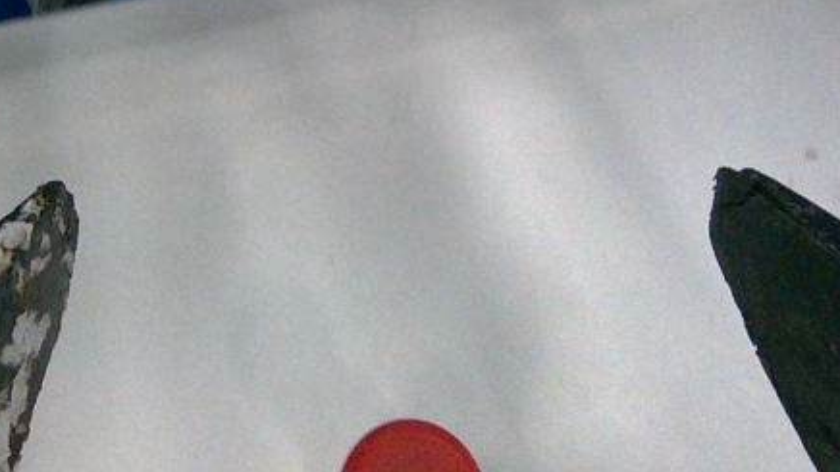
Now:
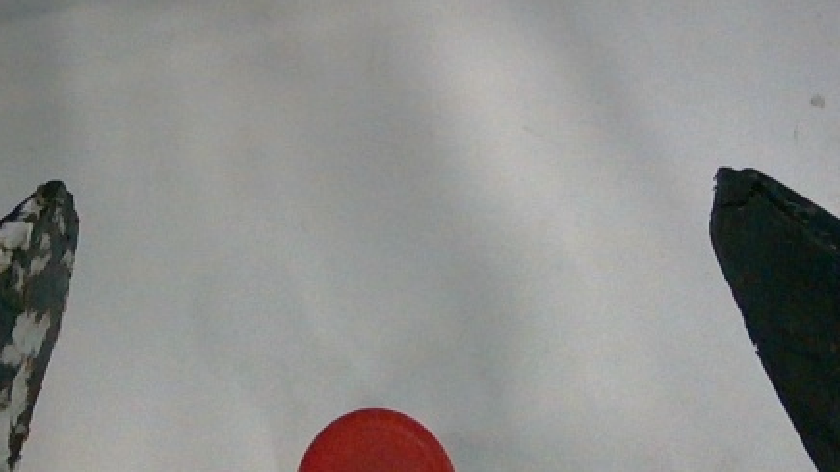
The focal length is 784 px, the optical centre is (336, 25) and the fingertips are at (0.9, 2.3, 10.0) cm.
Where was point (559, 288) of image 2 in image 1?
[573, 321]
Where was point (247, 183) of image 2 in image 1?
[275, 219]
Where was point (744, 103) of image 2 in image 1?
[743, 155]
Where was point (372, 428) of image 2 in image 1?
[410, 436]
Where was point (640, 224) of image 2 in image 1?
[649, 265]
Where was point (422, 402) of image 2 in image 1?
[446, 424]
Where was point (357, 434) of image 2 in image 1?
[396, 440]
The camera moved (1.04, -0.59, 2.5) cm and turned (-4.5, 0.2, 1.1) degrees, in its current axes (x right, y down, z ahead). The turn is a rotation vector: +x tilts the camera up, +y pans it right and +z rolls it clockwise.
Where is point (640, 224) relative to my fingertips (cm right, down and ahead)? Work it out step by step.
Same point in image 1: (649, 265)
Lens distortion: small
With the camera's turn undone = (649, 265) rotated by (4.5, -0.2, -1.1) degrees = (643, 193)
Parallax in y = 193 − 224 = -31 px
Pixels from centre = 193 − 25 = 168 px
Depth = (focal length × move down − pixels from centre × move ahead) / parallax = (784 × (-0.59) − 168 × 2.5) / (-31) = (-462.56 − 420) / (-31) = -882.56 / (-31) = 28.5 cm
Right of the camera = (x − centre x) × depth / focal length = (640 − 336) × 28.5 / 784 = 11.1 cm
Down from the camera = (y − centre y) × depth / focal length = (224 − 25) × 28.5 / 784 = 7.2 cm
From the fingertips = (right, down, depth) − fingertips = (11.1, 7.2, 28.5) − (0.9, 2.3, 10.0) = (10.2, 4.9, 18.5) cm
Between the fingers? no
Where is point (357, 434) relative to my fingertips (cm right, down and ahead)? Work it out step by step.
Same point in image 1: (396, 440)
Lens distortion: small
With the camera's turn undone = (396, 440) rotated by (4.5, -0.2, -1.1) degrees = (398, 363)
Parallax in y = 363 − 434 = -71 px
Pixels from centre = 363 − 25 = 338 px
Depth = (focal length × move down − pixels from centre × move ahead) / parallax = (784 × (-0.59) − 338 × 2.5) / (-71) = (-462.56 − 845) / (-71) = -1307.56 / (-71) = 18.4 cm
Right of the camera = (x − centre x) × depth / focal length = (357 − 336) × 18.4 / 784 = 0.5 cm
Down from the camera = (y − centre y) × depth / focal length = (434 − 25) × 18.4 / 784 = 9.6 cm
From the fingertips = (right, down, depth) − fingertips = (0.5, 9.6, 18.4) − (0.9, 2.3, 10.0) = (-0.4, 7.3, 8.4) cm
Between the fingers? no
